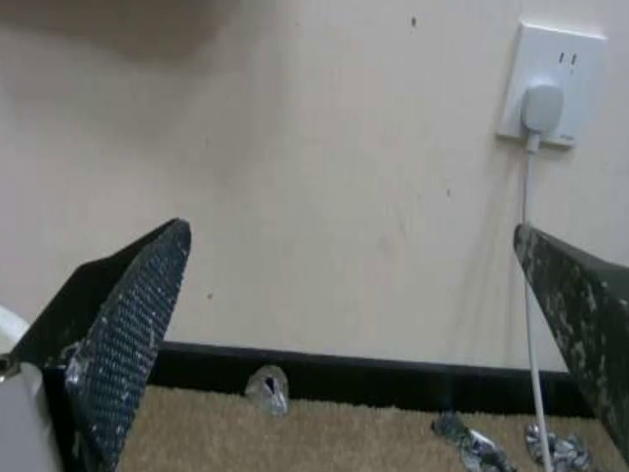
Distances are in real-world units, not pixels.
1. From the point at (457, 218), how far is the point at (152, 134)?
Approximately 0.336 m.
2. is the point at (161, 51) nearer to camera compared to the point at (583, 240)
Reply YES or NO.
YES.
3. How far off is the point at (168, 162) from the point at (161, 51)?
Approximately 0.089 m.
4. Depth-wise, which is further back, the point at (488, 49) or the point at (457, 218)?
The point at (457, 218).
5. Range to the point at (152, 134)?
Approximately 0.432 m.
